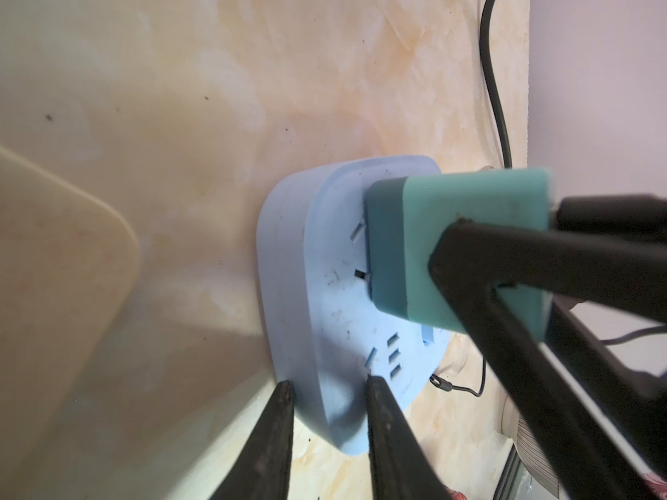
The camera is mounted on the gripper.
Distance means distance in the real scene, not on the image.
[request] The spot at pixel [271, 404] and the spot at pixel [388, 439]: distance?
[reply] about 33 millimetres
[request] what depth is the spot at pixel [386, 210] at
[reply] about 82 millimetres
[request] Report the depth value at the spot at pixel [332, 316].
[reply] about 82 millimetres
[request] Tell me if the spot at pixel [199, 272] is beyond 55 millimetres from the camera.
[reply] yes
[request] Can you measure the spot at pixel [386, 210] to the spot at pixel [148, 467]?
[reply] about 95 millimetres
